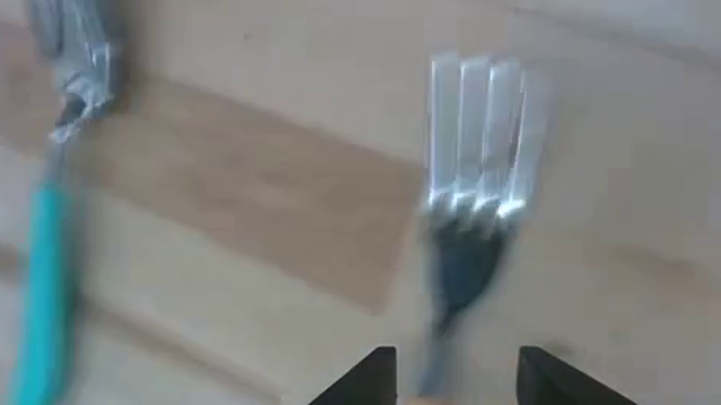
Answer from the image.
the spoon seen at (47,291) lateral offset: 14.9 centimetres left
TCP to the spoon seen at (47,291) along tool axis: 8.4 centimetres
